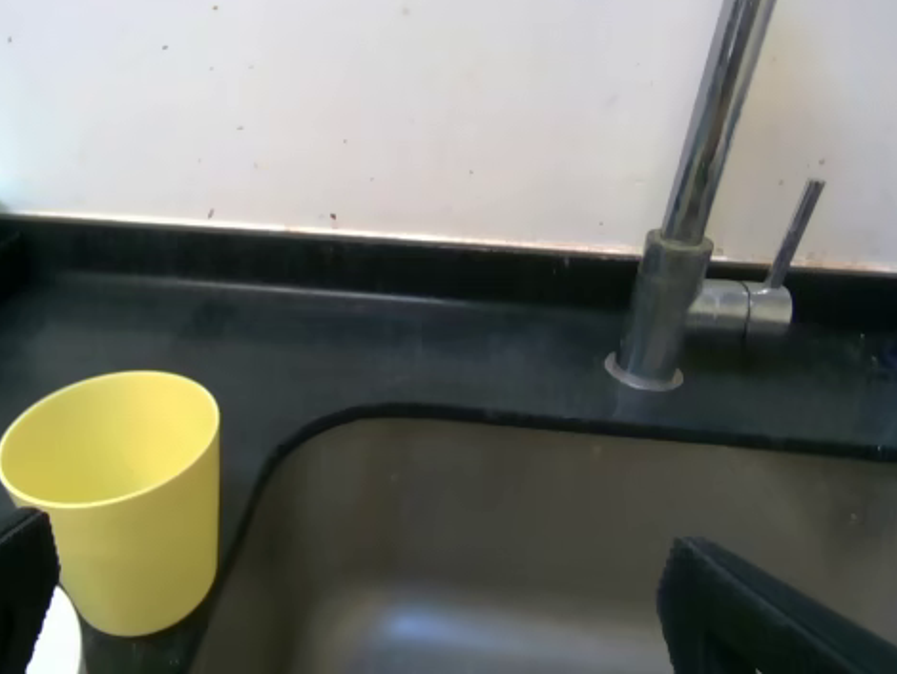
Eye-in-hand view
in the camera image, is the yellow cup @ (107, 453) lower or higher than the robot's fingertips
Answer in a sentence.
The yellow cup @ (107, 453) is higher in the camera image.
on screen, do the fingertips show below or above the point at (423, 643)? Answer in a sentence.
In the shot, the fingertips are above the point at (423, 643).
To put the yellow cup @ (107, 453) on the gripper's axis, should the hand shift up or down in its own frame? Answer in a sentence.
To aim directly at the yellow cup @ (107, 453), the end effector must shift, in its own frame, down.
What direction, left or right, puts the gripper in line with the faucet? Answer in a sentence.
From the hand's current position, the faucet is to the right.
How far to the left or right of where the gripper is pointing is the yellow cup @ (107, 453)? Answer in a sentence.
The left/right gap between the gripper fingers and the yellow cup @ (107, 453) measures 4.3 in to the left.
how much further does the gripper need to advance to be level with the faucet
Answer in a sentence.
Along where the gripper points, the separation between its tips and the faucet is 10.6 in.
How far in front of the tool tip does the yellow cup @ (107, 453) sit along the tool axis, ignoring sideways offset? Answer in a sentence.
The yellow cup @ (107, 453) lies ahead of the gripper tips, along the gripper axis, by 5.4 in.
